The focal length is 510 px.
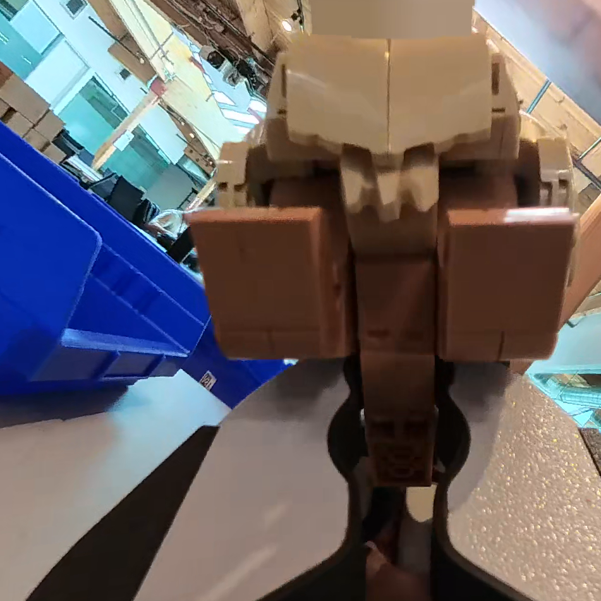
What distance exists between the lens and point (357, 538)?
0.068 meters

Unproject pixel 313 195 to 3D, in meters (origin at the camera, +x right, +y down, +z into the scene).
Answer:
(0.004, -0.018, 0.097)

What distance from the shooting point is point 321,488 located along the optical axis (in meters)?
0.078

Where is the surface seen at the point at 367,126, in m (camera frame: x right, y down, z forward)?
(0.012, -0.026, 0.085)

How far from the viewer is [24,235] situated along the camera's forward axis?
0.897 ft

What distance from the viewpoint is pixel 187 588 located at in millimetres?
65

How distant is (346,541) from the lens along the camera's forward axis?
0.067 metres

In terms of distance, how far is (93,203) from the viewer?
1.612 feet

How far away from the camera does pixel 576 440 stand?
80 mm

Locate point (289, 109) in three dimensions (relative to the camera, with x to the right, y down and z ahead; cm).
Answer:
(0.0, -3.0, 9.0)

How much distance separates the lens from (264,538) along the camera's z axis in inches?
2.77

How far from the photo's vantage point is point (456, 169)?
0.310 feet

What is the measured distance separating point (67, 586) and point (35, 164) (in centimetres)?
49.0
